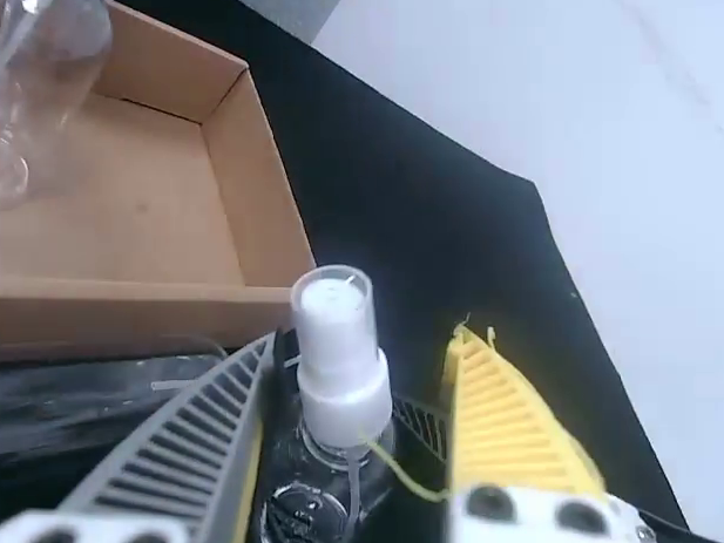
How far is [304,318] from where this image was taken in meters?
0.119

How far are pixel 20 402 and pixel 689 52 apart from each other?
0.755 metres

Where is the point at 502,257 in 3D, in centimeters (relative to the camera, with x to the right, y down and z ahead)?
(15.4, -1.5, 58.8)

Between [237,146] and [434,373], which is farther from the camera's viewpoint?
[434,373]

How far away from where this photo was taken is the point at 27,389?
0.629 feet

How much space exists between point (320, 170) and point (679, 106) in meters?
0.482

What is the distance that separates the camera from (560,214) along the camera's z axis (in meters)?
0.722

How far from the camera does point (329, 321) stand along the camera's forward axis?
0.117 metres

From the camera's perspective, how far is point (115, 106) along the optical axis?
0.301 metres

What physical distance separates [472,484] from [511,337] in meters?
0.435

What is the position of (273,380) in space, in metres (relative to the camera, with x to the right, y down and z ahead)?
(-0.020, 0.025, 0.123)

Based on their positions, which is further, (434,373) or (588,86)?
(588,86)

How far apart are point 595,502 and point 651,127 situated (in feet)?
2.295

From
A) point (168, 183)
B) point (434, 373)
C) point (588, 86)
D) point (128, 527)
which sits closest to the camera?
point (128, 527)

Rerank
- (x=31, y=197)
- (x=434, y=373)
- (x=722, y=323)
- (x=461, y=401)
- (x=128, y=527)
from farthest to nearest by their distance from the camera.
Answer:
1. (x=722, y=323)
2. (x=434, y=373)
3. (x=31, y=197)
4. (x=461, y=401)
5. (x=128, y=527)

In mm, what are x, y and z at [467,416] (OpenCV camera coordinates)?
(19, 26, 98)

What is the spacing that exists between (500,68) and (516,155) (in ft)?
0.454

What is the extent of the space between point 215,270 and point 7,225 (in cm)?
9.9

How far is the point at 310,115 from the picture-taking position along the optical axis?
0.458 metres

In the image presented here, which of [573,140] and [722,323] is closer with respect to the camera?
[722,323]

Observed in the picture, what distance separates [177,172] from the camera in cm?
30.9

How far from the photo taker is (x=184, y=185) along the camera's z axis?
1.008 feet

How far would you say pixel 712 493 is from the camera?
1.948ft
